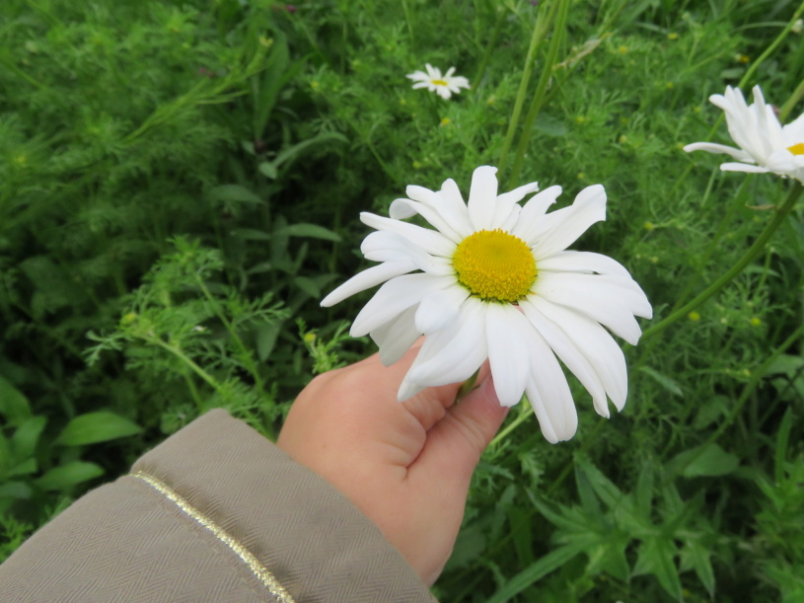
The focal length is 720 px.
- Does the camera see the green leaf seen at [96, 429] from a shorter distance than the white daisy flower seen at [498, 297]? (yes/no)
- no
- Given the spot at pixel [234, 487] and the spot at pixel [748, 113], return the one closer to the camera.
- The spot at pixel [234, 487] is closer.
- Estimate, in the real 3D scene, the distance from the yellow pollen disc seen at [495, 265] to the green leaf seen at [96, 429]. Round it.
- About 22 cm, straight-line.
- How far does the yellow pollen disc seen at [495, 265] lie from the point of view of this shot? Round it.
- I'd estimate 17 cm.
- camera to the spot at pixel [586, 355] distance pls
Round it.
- The spot at pixel [586, 355] sits about 17 cm away.
